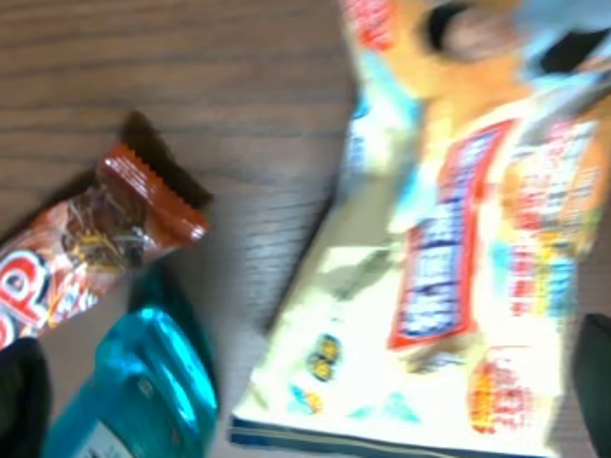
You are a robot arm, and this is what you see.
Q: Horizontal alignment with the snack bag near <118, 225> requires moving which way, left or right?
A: left
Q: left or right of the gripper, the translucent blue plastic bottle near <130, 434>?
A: left
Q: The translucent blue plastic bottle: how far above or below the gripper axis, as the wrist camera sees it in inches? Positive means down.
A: 4.0
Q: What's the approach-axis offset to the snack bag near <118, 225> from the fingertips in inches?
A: 4.9
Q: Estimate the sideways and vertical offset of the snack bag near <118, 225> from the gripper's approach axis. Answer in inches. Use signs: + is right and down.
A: [-2.8, 1.7]
